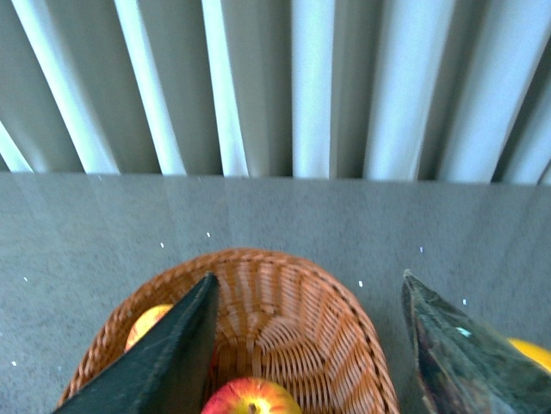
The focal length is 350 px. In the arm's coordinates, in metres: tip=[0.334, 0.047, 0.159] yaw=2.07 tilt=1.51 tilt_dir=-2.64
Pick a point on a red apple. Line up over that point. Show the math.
Red apple: pixel (245, 396)
Going straight down, the gripper lands: below the picture
Gap right in the picture: about -0.029 m
Gap up in the picture: about 0.050 m
Picture right, in the arm's axes = (cos(yaw), sin(yaw)) = (cos(2.07), sin(2.07)) = (-0.479, 0.878)
Picture up, in the arm's axes = (-sin(yaw), cos(yaw)) = (-0.878, -0.479)
Move = gap right * picture right + gap up * picture up = -0.029 * (-0.479, 0.878) + 0.050 * (-0.878, -0.479) = (-0.030, -0.049) m
Goal = tip + move = (0.334, 0.047) + (-0.030, -0.049) = (0.304, -0.002) m
Distance to move = sqrt((-0.030)^2 + (-0.049)^2) = 0.057 m
Lined up before moving (within 0.02 m)? 0.057 >= 0.02, so no
